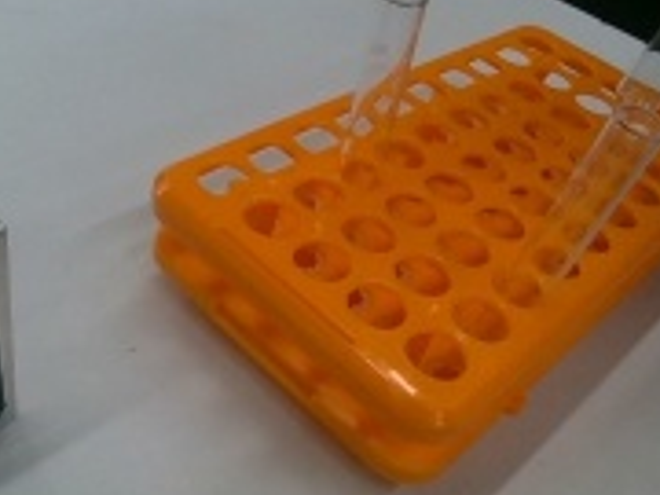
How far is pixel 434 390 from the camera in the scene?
213mm

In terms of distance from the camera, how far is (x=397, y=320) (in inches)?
9.21

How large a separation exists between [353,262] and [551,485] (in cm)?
9.8

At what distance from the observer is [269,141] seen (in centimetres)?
28.0

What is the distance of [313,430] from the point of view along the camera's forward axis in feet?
0.83

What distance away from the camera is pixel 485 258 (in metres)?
0.26

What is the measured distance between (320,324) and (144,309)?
0.08m

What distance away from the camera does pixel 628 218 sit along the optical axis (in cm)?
29.9

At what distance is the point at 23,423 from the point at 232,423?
2.47 inches

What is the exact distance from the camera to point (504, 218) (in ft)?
0.92

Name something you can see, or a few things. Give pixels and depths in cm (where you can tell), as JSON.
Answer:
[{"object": "held tube", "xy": [654, 86]}, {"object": "orange rack", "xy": [438, 287], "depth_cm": 25.0}]

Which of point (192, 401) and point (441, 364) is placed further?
point (192, 401)

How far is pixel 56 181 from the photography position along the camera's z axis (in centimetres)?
31.4

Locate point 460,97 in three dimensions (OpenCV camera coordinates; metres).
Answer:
(0.054, -0.062, 0.332)

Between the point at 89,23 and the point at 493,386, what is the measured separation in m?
0.30

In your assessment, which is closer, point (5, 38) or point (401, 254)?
point (401, 254)

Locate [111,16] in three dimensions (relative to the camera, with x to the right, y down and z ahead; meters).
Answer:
(-0.116, -0.123, 0.418)

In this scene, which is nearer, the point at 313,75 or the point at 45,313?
the point at 45,313
